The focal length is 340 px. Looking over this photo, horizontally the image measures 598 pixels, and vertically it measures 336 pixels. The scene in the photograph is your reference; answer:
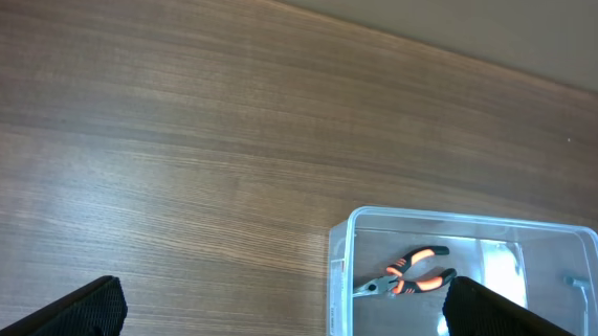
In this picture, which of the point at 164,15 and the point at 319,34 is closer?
the point at 164,15

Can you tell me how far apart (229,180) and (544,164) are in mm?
486

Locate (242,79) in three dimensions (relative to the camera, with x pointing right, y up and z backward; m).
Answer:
(-0.078, 0.122, -0.465)

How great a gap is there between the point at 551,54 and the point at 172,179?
1.974ft

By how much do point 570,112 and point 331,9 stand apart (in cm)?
43.8

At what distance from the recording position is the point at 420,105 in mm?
518

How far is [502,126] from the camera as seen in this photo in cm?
54.2

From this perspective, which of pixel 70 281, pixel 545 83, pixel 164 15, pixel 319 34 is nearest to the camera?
pixel 70 281

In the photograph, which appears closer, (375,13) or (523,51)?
(375,13)

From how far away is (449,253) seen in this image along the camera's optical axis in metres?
0.462

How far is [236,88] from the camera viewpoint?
0.459 m

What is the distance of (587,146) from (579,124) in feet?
0.128

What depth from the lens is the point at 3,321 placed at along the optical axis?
0.329 metres

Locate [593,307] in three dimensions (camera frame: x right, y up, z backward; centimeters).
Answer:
(34.2, -16.2, -40.0)

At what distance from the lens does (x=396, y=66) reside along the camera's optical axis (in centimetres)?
52.8

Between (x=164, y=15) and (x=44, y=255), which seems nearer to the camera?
(x=44, y=255)

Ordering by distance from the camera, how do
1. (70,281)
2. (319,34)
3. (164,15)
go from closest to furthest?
(70,281) < (164,15) < (319,34)

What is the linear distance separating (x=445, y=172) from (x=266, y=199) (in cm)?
26.4

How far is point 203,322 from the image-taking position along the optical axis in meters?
0.372

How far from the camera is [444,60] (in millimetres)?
552

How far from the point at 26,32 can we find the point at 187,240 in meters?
0.334

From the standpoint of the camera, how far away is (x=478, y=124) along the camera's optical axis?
1.748 ft

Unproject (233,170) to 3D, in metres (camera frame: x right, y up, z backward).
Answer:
(-0.084, -0.003, -0.428)
